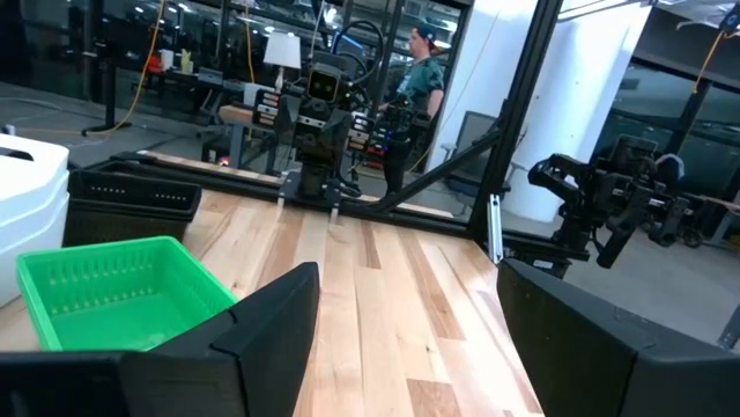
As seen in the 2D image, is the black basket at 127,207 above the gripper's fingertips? Yes.
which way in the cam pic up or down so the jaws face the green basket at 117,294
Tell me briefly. In the picture, down.
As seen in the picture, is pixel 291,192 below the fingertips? No.
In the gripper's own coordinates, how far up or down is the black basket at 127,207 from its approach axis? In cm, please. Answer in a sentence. Move the gripper 8.9 centimeters down.
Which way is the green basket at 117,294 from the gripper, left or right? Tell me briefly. My answer: left.
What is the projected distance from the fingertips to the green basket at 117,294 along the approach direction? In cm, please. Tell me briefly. 19.8 centimeters more.
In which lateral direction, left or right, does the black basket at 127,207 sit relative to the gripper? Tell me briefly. The black basket at 127,207? left.
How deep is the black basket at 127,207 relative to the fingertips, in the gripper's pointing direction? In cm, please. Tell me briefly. Roughly 31.5 centimeters ahead of the tips.
